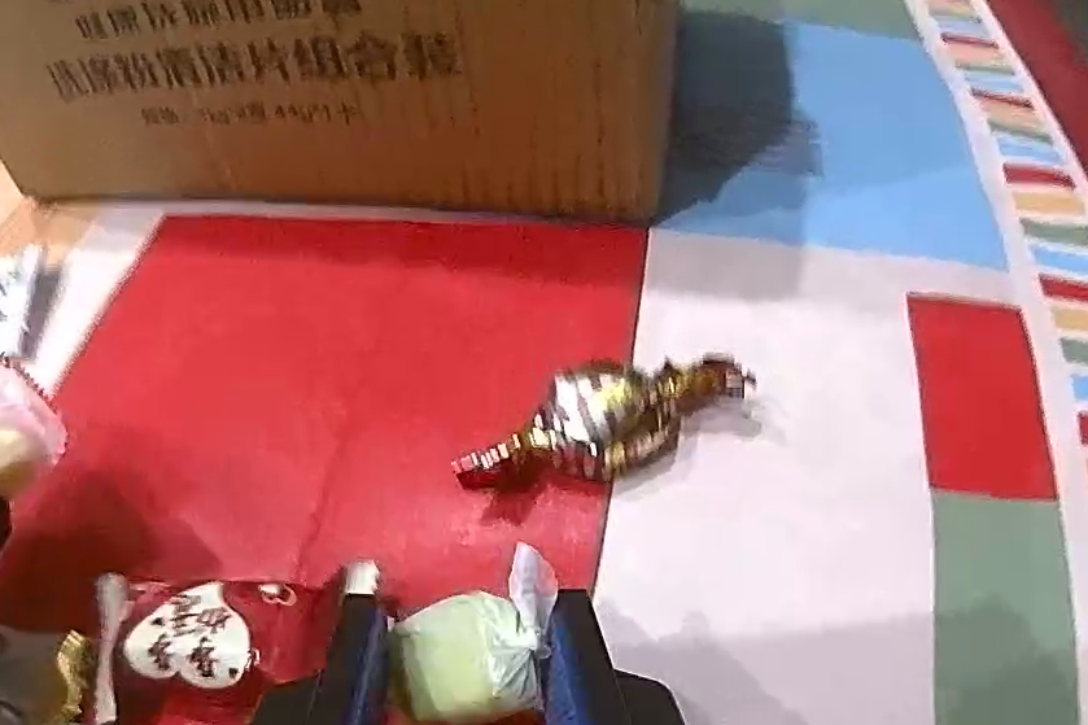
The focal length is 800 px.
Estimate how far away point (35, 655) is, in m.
0.154
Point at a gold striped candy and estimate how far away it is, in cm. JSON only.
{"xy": [602, 422], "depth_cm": 16.1}
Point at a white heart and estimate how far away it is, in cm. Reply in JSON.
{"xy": [193, 649], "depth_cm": 14.0}
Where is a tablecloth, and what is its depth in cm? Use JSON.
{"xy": [991, 649], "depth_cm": 13.2}
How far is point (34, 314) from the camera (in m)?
0.234
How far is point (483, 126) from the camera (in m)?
0.196
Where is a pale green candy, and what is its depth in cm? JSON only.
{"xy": [462, 658], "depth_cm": 12.0}
